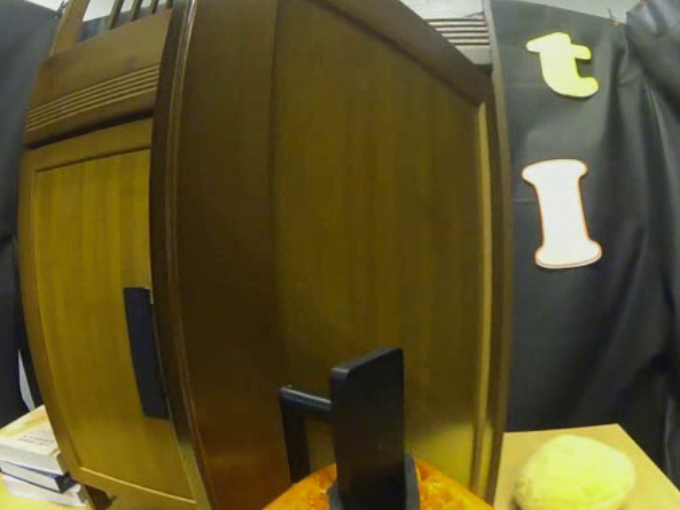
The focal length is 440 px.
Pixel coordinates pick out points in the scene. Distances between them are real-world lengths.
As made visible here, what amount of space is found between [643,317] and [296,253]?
1142 mm

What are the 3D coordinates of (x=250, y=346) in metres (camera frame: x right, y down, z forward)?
(-0.030, 0.034, 0.140)

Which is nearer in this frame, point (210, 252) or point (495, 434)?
point (210, 252)

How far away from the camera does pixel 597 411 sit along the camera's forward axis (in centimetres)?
98.4

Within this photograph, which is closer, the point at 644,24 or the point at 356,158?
the point at 356,158

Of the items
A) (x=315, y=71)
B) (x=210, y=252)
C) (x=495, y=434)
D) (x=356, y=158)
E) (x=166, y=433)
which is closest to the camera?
(x=210, y=252)

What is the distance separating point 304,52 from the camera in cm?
15.8

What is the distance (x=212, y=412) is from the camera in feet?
0.410

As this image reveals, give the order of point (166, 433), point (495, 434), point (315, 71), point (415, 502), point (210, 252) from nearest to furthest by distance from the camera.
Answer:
point (415, 502) < point (210, 252) < point (315, 71) < point (495, 434) < point (166, 433)

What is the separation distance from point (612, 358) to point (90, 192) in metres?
1.229

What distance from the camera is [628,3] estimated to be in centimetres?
101.2

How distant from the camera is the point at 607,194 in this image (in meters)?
1.003

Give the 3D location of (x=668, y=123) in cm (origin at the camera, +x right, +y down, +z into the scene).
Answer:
(85.3, -41.8, 85.0)

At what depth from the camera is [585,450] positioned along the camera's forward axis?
469 mm

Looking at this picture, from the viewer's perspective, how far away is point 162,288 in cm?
12.1

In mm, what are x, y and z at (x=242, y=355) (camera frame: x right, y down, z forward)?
(-33, 37, 137)

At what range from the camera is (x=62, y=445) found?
47.4cm

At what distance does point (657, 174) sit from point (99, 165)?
1.215 meters

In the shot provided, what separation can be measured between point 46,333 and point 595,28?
1655mm

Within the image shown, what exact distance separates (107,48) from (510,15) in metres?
1.230

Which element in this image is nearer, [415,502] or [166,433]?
[415,502]

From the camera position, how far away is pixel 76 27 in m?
0.481

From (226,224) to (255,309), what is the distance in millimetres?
34
